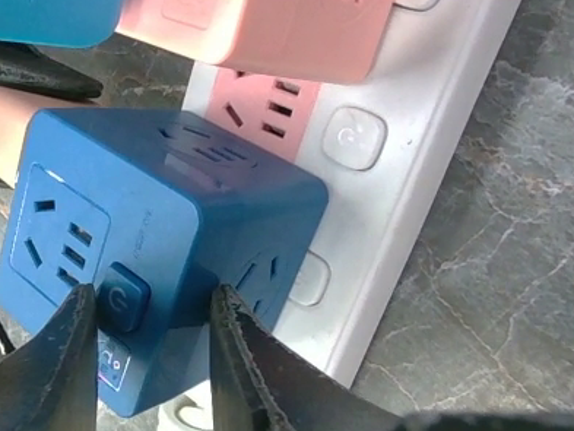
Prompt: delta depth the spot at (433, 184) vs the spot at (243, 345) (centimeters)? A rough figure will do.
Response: about 8 centimetres

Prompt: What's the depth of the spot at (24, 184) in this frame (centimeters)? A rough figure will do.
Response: about 15 centimetres

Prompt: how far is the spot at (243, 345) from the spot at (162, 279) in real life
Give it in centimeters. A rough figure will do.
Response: about 4 centimetres

